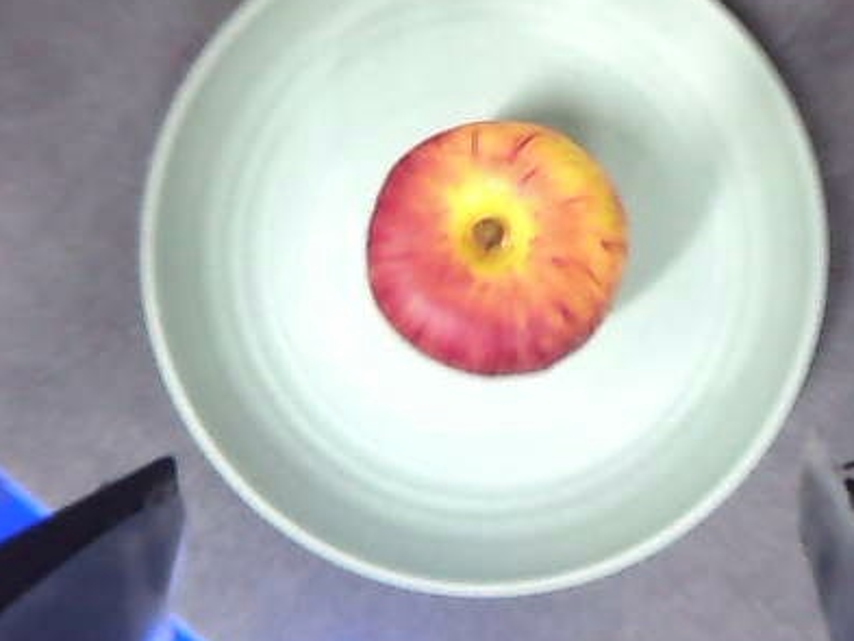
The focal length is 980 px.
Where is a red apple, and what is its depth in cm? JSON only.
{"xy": [498, 246], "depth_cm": 24.1}
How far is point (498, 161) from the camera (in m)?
0.242
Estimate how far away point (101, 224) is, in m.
0.314
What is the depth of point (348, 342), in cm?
31.0
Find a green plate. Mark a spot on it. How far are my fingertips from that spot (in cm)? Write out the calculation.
Where the fingertips would meet: pixel (498, 485), depth ≈ 13.4 cm
Green plate: pixel (700, 368), depth ≈ 30.5 cm
Forward = object depth − fingertip depth = 30.5 − 13.4 = 17.1 cm
Right of the fingertips ≈ 6.3 cm
Down from the fingertips ≈ -0.4 cm
Distance = √(forward² + right² + down²) = √(17.1² + 6.3² + (-0.4)²) = 18.2 cm
